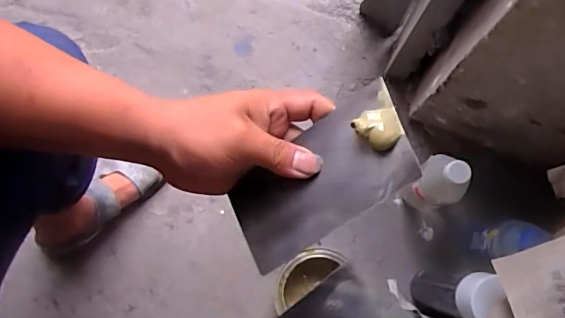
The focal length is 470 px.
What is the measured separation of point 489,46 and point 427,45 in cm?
19.0

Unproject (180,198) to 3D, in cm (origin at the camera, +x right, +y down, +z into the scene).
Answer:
(-17.9, 6.9, 82.7)

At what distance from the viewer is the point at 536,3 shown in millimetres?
446

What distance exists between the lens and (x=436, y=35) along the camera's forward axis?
68.8cm

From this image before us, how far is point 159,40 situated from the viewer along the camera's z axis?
0.901 metres

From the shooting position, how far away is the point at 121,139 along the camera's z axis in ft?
1.076

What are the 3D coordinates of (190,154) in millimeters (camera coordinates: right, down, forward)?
(-59, -3, 303)

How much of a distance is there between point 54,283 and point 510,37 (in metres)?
0.765

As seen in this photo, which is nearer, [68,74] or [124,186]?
[68,74]

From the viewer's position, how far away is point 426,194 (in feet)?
2.257

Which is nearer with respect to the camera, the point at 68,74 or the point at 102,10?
the point at 68,74

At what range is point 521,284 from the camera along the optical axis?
1.438 ft

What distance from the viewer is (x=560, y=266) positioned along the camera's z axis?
1.419 ft

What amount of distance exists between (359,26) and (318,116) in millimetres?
625

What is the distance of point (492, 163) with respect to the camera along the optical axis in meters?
0.806

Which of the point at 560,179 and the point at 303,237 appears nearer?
the point at 303,237

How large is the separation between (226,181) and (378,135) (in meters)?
0.109

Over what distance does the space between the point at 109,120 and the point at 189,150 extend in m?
0.065

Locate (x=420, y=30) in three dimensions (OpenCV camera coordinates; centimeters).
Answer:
(20.7, -19.3, 70.8)

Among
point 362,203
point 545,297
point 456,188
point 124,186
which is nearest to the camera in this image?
point 362,203

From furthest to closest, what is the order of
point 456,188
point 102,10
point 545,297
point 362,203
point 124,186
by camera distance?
1. point 102,10
2. point 124,186
3. point 456,188
4. point 545,297
5. point 362,203

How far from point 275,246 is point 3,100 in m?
0.220

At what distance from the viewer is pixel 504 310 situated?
1.495 ft
